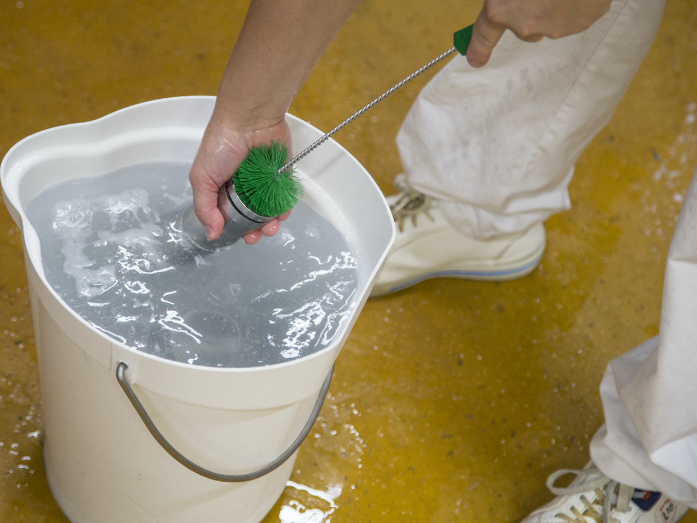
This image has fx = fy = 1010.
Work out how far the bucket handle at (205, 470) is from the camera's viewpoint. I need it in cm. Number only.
74.2
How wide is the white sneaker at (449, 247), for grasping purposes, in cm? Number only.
8.4
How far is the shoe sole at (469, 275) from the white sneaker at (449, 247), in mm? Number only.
53
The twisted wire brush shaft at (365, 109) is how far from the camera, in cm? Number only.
77.0
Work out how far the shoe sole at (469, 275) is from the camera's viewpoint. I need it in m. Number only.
1.158
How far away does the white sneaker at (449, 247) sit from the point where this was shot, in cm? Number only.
112.8
